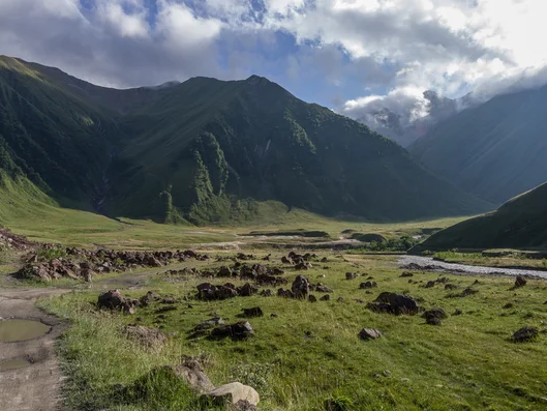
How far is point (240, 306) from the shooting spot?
3186 cm

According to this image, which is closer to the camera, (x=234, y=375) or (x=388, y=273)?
(x=234, y=375)

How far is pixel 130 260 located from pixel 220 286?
1351 inches

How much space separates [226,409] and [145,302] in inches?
925

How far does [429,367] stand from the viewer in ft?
58.9

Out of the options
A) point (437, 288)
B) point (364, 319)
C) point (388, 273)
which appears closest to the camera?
point (364, 319)

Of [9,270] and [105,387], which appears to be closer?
[105,387]

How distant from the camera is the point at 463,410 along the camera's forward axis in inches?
539

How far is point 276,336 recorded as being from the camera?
22.7 metres

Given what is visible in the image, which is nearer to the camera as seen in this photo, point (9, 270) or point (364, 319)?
point (364, 319)

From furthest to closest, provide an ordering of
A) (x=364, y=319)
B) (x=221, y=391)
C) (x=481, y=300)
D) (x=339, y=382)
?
(x=481, y=300)
(x=364, y=319)
(x=339, y=382)
(x=221, y=391)

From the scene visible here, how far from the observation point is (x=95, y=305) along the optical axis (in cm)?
3084

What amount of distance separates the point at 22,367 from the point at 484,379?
780 inches

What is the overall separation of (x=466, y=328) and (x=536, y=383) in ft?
29.2

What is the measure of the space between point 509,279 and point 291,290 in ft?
116

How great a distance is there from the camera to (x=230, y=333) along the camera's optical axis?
909 inches

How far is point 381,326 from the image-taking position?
25.0 m

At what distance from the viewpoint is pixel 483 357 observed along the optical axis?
1861 centimetres

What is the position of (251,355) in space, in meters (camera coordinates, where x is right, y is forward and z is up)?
(-1.13, 20.11, -7.87)

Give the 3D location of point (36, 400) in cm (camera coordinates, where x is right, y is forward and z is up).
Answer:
(-811, 1335, -667)

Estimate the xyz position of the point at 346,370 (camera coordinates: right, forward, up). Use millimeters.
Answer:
(3378, 17521, -7567)

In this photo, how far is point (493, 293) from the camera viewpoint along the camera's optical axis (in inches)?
1497

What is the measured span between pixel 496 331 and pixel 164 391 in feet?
67.7
